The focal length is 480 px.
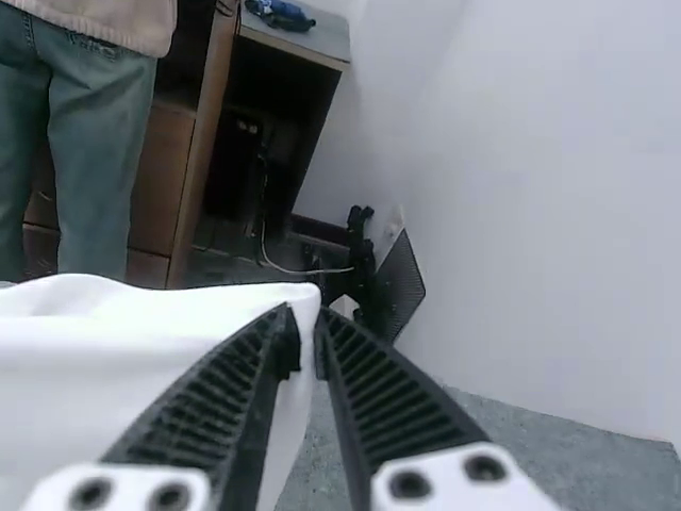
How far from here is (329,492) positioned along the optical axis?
33.4 cm

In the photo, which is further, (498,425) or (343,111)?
(343,111)

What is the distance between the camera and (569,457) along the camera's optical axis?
0.432 m

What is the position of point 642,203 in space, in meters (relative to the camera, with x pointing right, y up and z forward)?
(0.347, 0.062, 0.572)

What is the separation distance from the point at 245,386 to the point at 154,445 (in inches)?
0.84

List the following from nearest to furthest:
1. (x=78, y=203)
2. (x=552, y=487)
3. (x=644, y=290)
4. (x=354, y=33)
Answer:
(x=552, y=487) → (x=644, y=290) → (x=78, y=203) → (x=354, y=33)

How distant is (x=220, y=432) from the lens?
88mm

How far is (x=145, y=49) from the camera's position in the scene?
73.0cm

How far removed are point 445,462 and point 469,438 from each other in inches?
0.43

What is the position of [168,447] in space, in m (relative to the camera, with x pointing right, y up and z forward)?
(-0.031, -0.033, 0.083)

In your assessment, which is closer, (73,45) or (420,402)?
(420,402)

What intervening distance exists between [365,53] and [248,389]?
118.9cm

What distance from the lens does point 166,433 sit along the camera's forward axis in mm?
86

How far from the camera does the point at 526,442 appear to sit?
42.9 cm

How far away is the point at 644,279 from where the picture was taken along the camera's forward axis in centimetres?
56.2

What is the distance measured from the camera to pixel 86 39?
690 mm

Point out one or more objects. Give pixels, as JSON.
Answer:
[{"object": "white shirt", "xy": [118, 363]}, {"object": "white wall", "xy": [553, 192]}]

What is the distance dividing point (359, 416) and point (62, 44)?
2.621ft
